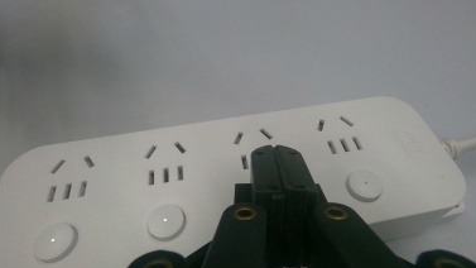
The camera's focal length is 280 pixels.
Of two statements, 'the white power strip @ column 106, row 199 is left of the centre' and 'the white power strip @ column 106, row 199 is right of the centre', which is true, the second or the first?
the first
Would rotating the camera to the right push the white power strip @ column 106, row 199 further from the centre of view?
yes
